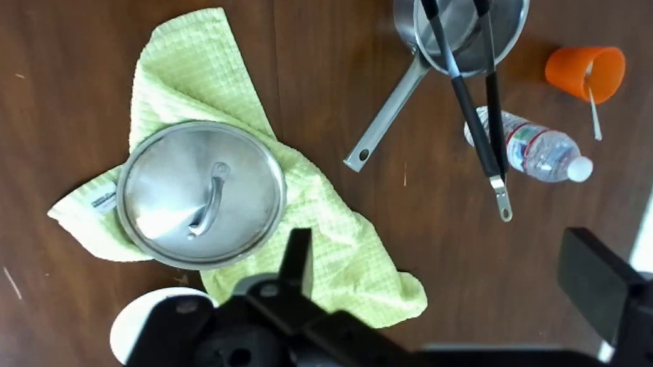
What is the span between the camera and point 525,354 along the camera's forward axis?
93 millimetres

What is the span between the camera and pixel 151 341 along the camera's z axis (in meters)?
0.098

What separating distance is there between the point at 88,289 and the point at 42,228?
0.092m

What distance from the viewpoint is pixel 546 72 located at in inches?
26.69

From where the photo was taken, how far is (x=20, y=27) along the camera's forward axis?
17.57 inches

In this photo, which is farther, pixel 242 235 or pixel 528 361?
pixel 242 235

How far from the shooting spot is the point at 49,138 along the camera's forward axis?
0.488 meters

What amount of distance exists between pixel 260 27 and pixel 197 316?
461mm

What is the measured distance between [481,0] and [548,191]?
1.254ft

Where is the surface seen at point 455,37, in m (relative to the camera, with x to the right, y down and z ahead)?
(0.170, -0.191, 0.599)

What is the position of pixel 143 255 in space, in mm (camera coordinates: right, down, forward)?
(-218, 86, 560)

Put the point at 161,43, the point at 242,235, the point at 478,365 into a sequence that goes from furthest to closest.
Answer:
the point at 242,235, the point at 161,43, the point at 478,365

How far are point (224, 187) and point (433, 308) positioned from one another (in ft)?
1.448

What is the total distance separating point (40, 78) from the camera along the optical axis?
46.6 centimetres

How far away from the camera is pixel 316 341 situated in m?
0.089

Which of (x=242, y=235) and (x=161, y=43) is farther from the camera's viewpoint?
(x=242, y=235)

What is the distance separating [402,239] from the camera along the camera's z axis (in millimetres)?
705

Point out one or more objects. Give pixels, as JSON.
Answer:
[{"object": "bowl", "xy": [138, 323]}]
